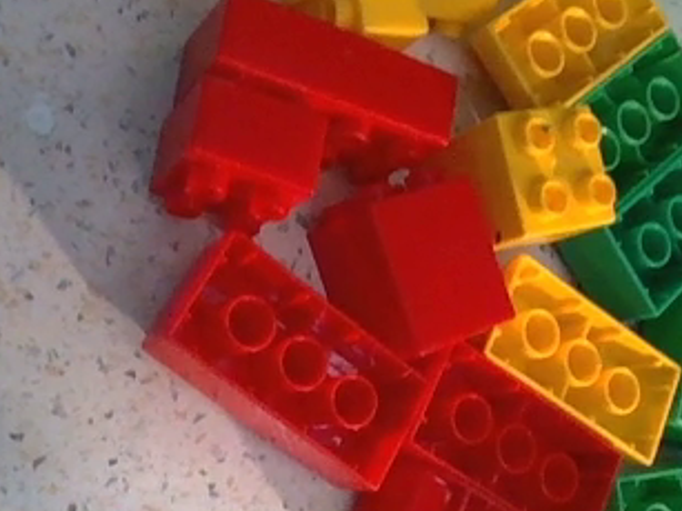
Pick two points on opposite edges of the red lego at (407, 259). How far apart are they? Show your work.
True size ≈ 4.0 cm
Edges: (386, 191), (436, 350)
Apparent size = √((436 − 386)² + (350 − 191)²) = 167 px
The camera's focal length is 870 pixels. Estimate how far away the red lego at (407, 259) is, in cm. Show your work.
Distance = focal length × true size ÷ apparent size = 870 × 4.0 ÷ 167 = 20.8 cm
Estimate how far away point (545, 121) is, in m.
0.212
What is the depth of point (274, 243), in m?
0.229
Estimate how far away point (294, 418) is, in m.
0.203
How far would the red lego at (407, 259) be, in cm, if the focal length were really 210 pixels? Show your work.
Distance = focal length × true size ÷ apparent size = 210 × 4.0 ÷ 167 = 5.0 cm
